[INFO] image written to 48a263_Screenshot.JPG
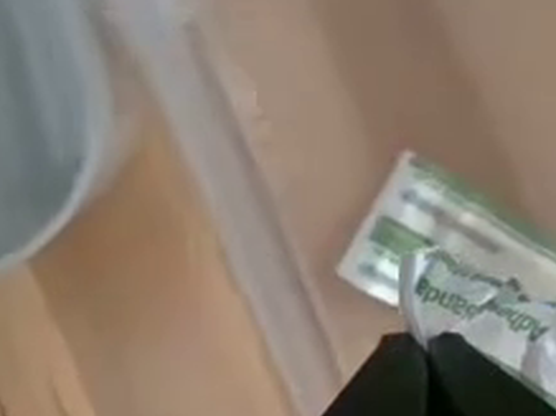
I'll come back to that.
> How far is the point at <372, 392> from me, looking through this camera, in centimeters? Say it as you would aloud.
Eight centimetres
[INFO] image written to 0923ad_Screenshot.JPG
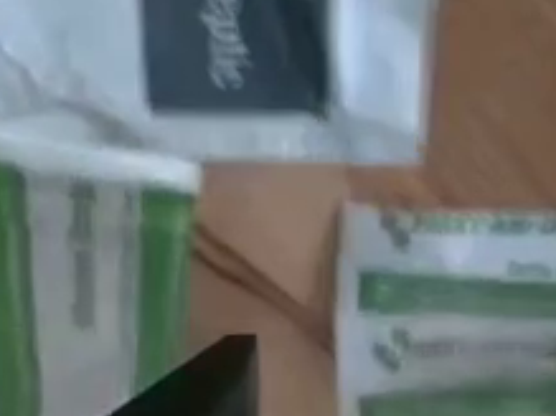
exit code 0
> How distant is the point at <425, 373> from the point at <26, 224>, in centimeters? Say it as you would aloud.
Six centimetres
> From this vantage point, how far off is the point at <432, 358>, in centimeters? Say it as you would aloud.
Twelve centimetres
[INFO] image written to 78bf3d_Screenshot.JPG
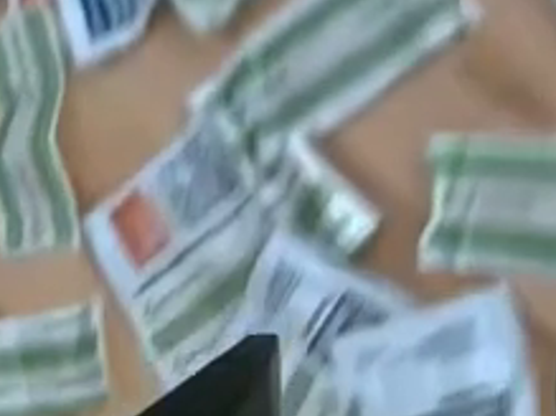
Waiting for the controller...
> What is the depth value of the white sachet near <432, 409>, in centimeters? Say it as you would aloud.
Twenty-one centimetres
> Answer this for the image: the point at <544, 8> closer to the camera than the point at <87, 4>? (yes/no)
Yes
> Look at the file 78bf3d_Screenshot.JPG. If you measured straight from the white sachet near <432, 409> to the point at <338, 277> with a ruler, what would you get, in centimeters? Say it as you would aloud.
Four centimetres
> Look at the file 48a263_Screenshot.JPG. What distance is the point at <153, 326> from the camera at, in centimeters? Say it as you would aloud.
Twenty-one centimetres
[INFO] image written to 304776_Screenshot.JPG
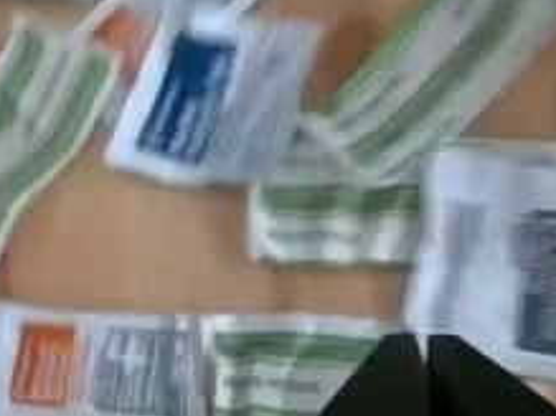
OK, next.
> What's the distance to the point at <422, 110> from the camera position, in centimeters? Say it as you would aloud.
Twenty-one centimetres
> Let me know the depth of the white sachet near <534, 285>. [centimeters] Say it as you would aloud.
Twenty centimetres
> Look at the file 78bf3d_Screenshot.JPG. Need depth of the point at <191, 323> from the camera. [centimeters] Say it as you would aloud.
Twenty-five centimetres
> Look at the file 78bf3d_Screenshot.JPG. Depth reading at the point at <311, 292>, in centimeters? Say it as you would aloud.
Twenty-three centimetres
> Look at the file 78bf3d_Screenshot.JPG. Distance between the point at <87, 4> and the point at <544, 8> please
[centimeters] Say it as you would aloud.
Fifteen centimetres
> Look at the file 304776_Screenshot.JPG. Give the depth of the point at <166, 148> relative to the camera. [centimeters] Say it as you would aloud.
Twenty-two centimetres
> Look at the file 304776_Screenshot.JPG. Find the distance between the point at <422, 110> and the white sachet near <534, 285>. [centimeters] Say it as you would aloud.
Five centimetres
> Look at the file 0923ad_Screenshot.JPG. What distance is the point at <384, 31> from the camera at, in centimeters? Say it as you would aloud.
Nine centimetres
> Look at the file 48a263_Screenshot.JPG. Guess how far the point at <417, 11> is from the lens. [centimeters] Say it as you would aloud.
Twenty centimetres
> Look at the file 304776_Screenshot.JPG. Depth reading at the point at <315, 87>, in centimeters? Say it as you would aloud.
Twenty-two centimetres
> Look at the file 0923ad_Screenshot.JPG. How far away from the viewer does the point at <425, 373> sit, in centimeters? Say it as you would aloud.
Twelve centimetres
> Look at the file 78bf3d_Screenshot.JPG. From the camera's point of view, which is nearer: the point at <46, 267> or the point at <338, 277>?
The point at <338, 277>
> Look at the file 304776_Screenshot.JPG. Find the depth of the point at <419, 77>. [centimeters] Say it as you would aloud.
Twenty-two centimetres
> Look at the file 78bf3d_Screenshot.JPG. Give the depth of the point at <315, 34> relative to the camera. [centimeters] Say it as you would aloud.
Twenty-three centimetres
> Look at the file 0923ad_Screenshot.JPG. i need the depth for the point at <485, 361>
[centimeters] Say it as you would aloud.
Twelve centimetres
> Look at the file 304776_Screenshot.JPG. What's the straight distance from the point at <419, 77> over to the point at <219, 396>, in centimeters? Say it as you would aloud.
Ten centimetres
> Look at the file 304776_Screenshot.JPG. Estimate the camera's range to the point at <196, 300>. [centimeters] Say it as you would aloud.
Twenty-one centimetres
